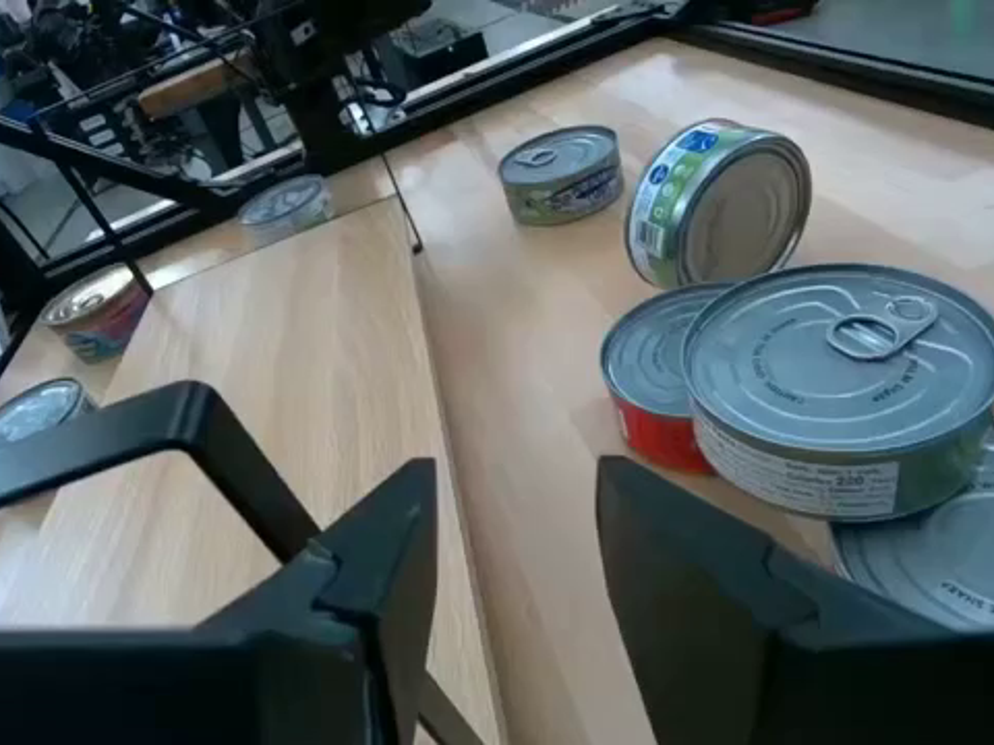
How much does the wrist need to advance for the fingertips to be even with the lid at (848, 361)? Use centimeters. 9.6 centimeters
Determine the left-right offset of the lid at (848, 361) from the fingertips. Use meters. 0.111 meters to the right
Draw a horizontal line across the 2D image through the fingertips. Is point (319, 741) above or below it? below
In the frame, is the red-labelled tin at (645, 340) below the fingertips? no
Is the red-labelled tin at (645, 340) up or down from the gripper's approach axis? down
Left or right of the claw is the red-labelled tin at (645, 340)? right
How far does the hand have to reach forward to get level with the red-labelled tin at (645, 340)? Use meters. 0.180 meters
